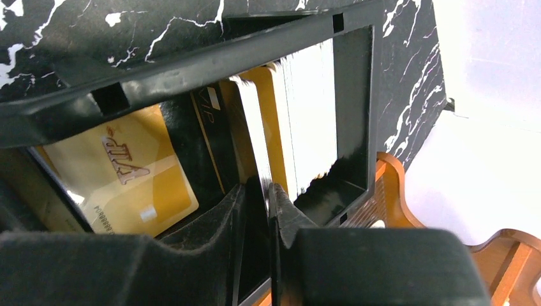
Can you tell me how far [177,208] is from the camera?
0.534 feet

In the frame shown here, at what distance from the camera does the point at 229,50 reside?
86 mm

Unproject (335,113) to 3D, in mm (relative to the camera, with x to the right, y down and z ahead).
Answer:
(40, -26, 174)

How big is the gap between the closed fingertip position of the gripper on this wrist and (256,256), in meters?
0.042

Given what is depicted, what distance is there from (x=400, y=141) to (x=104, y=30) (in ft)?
1.185

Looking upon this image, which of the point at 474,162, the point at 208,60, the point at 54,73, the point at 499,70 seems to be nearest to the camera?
the point at 208,60

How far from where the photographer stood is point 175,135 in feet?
0.508

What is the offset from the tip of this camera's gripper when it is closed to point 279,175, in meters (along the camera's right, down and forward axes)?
(0.012, -0.006, 0.009)

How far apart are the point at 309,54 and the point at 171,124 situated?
8.2 cm

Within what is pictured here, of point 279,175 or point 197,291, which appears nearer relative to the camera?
point 197,291

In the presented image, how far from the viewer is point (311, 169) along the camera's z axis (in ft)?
0.578

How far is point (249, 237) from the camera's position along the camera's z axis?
169mm

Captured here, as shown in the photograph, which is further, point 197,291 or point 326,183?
point 326,183

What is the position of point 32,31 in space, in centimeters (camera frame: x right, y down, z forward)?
(-9.6, -5.0, 11.1)

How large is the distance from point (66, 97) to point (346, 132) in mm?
151

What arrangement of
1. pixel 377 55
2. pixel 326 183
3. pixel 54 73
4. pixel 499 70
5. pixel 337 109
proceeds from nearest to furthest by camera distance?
pixel 54 73
pixel 377 55
pixel 337 109
pixel 326 183
pixel 499 70

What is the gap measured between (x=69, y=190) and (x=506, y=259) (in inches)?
13.11

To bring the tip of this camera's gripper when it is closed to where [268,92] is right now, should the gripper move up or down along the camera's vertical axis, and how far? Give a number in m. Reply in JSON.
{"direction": "up", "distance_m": 0.047}

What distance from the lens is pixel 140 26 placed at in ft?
0.441

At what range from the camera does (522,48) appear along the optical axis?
0.320 meters

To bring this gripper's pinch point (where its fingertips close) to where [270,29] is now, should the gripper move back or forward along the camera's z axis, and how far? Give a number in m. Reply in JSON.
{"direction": "back", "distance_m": 0.053}

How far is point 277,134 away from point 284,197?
0.038 m

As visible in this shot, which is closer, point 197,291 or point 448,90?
point 197,291

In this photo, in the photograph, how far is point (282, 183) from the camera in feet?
0.527

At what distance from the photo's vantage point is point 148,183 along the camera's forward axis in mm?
147

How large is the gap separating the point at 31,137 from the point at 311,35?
9.3 centimetres

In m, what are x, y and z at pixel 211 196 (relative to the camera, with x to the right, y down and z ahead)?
(-0.039, 0.027, 0.181)
